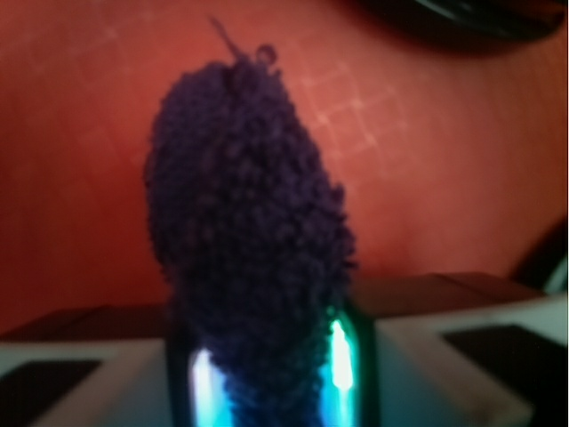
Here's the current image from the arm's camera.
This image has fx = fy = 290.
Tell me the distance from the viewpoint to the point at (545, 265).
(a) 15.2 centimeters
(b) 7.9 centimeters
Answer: b
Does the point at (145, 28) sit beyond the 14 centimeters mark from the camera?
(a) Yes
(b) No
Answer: b
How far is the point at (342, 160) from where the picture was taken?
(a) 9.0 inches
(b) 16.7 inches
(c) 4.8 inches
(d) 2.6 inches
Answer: d
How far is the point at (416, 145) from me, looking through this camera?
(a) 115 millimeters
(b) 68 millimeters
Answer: b
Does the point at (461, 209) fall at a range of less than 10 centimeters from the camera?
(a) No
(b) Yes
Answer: b
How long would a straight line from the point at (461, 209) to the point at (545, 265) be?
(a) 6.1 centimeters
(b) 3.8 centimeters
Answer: b
